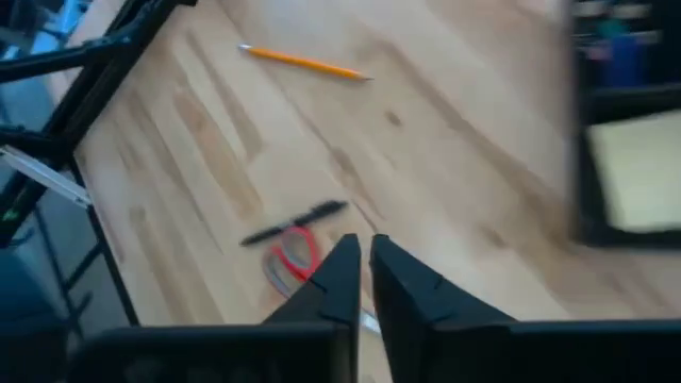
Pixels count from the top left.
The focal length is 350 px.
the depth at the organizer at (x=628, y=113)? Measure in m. 0.249 metres
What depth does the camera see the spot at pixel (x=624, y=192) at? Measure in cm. 24.8 centimetres
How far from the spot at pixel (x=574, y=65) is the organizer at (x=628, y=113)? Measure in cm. 5.5 centimetres
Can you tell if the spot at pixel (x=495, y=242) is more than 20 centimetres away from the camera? Yep
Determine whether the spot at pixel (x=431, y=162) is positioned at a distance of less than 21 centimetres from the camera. Nope
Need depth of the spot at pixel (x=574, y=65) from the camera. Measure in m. 0.275 metres
